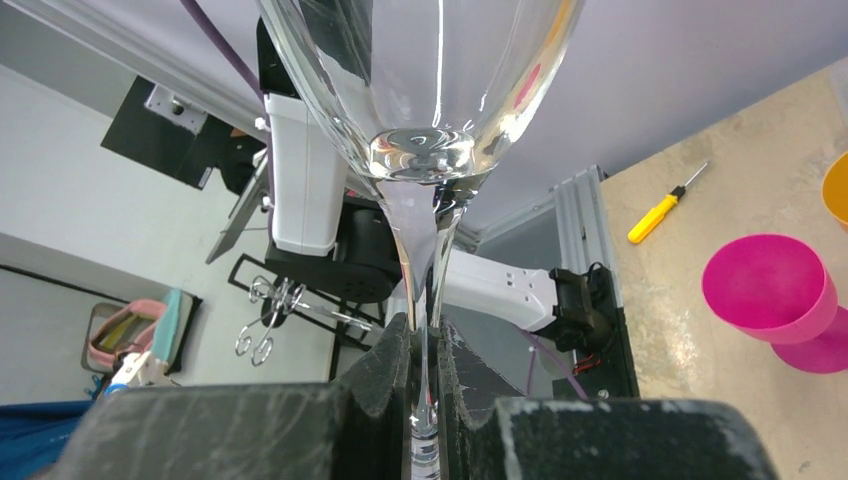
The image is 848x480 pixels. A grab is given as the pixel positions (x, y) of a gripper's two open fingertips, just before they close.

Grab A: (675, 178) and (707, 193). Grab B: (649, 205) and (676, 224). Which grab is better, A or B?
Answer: B

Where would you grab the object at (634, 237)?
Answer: [[645, 208], [676, 226]]

